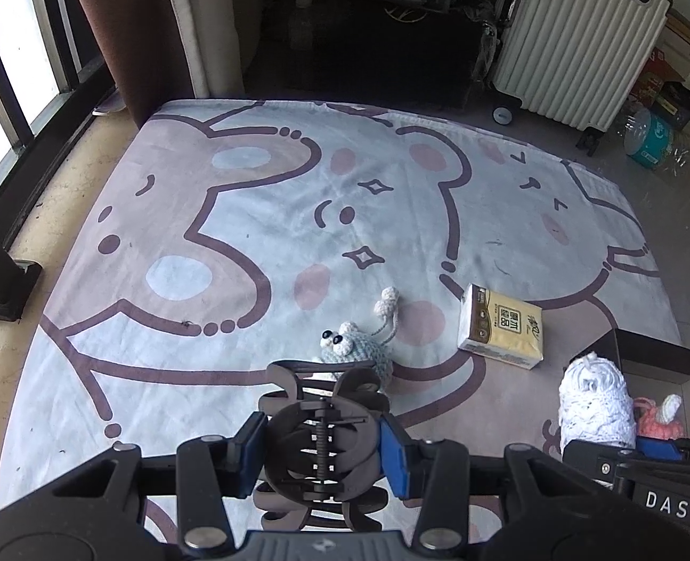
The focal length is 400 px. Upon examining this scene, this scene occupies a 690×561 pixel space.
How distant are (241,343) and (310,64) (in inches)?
26.33

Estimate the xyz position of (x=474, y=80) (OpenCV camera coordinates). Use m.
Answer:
(0.289, -0.451, 0.773)

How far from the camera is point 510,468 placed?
81 mm

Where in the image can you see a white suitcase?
[575,31]

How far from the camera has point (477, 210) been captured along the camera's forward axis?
16.66 inches

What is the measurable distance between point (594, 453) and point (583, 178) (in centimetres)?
47.5

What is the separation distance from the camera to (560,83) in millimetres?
766

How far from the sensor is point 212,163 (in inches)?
16.50

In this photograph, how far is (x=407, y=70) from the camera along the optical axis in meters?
0.748

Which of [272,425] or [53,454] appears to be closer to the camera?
[272,425]

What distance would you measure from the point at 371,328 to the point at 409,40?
65.8 centimetres

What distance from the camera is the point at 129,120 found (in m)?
0.557

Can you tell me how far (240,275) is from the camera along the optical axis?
336 millimetres

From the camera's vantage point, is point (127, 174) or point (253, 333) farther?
point (127, 174)

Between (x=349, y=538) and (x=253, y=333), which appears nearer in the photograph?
(x=349, y=538)

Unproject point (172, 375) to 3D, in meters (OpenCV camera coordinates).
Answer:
(-0.134, 0.071, 0.281)

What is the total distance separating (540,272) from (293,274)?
0.256 metres

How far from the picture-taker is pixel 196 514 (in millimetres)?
61
